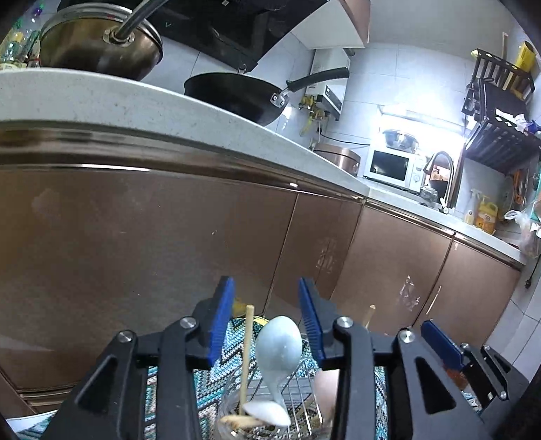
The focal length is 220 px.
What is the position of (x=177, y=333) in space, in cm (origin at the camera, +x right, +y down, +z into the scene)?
(-3.7, 4.5, 7.0)

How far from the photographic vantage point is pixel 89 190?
0.140 m

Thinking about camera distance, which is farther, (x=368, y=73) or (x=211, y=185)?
(x=368, y=73)

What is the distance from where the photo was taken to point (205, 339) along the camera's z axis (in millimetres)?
72

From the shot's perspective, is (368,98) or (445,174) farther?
(368,98)

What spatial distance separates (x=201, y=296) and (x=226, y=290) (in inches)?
8.77

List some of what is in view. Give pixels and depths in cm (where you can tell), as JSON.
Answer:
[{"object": "wooden chopstick", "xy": [246, 350]}, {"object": "lidded pot", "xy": [97, 48]}, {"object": "wire utensil holder", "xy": [297, 385]}, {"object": "pale blue ceramic spoon", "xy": [278, 346], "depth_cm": 13.1}, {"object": "black wok", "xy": [241, 94], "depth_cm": 47.2}]

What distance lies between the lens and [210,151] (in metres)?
0.235

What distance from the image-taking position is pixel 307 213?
0.486 metres

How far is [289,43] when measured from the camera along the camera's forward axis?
98.3 cm

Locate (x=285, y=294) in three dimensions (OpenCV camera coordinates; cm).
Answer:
(3.9, 19.5, 54.2)

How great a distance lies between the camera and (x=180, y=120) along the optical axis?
0.614 ft

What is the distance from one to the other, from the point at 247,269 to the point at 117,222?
0.800 ft

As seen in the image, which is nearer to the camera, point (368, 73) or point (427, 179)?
point (427, 179)

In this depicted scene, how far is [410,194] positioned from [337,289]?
2.687 feet

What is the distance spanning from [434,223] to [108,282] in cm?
101.7

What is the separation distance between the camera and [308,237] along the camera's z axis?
534mm

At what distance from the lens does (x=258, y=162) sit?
304 mm
